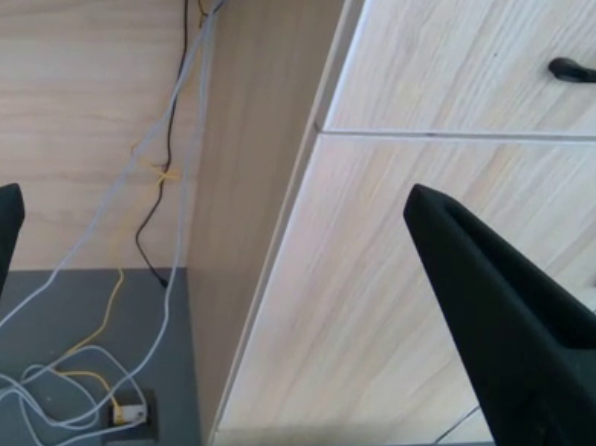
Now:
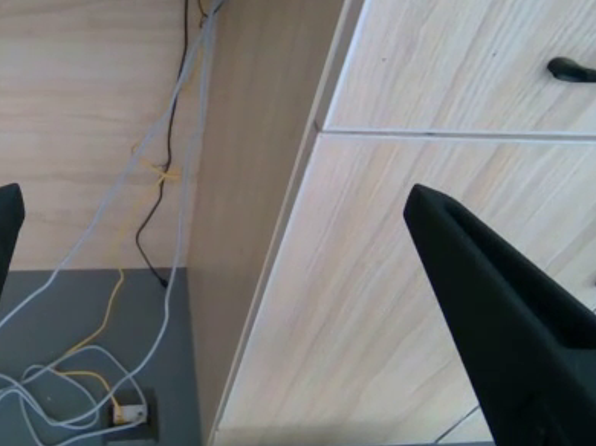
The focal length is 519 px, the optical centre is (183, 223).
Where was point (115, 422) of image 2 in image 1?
[115, 422]
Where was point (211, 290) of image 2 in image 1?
[211, 291]
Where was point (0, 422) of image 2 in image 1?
[0, 422]
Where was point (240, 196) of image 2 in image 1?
[240, 196]
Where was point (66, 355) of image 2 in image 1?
[66, 355]
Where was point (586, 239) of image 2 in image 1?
[586, 239]
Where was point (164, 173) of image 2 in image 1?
[163, 173]
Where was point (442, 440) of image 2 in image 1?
[442, 440]
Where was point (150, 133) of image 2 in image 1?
[150, 133]
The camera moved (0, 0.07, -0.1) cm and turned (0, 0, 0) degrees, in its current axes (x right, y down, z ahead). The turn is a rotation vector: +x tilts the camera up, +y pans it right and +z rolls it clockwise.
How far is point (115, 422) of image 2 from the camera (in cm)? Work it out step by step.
Match in image 1: (115, 422)
Lens distortion: small
Without the rotation = (115, 422) rotated by (0, 0, 0) degrees = (115, 422)
Disparity in x = 115 − 115 = 0 px, too small to triangulate
Depth by eye ≈ 104.9 cm
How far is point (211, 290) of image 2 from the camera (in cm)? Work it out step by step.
Match in image 1: (211, 291)
Lens distortion: small
Without the rotation = (211, 291) rotated by (0, 0, 0) degrees = (211, 291)
Disparity in y = 291 − 290 = 1 px, too small to triangulate
Depth by eye ≈ 89.1 cm
